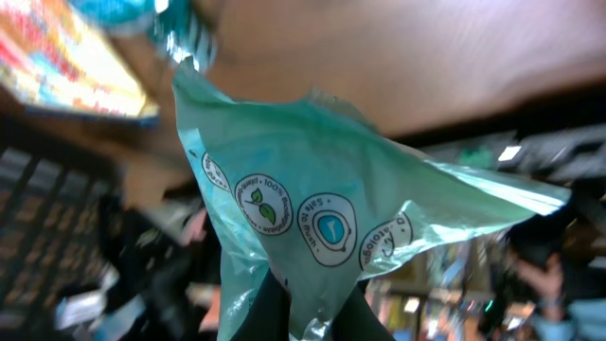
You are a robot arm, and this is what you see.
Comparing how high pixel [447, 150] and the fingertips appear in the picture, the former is higher.
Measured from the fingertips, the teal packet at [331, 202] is 3.6 centimetres away.
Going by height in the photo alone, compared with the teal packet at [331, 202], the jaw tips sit lower.
